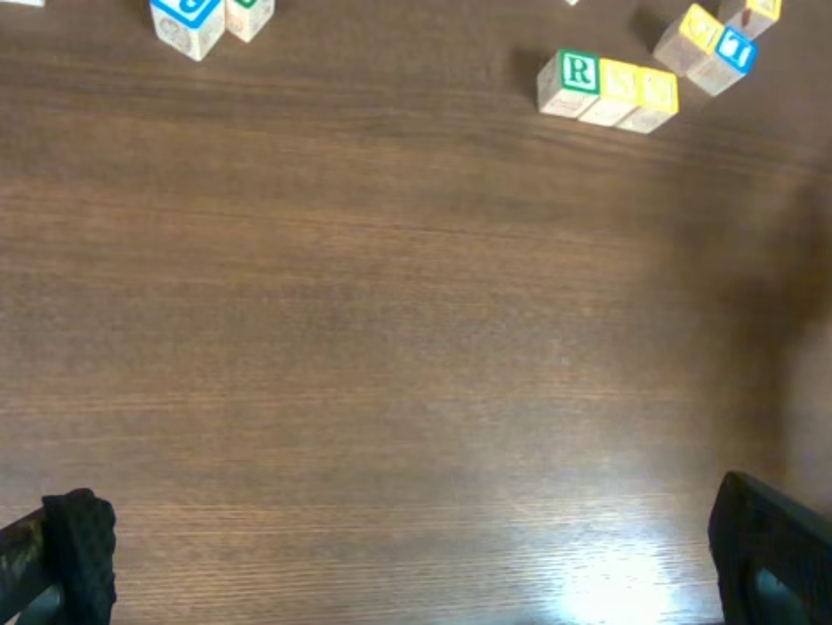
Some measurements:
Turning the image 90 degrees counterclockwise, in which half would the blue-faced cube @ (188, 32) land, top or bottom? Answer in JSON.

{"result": "bottom"}

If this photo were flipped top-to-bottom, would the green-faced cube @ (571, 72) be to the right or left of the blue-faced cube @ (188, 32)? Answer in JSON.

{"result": "right"}

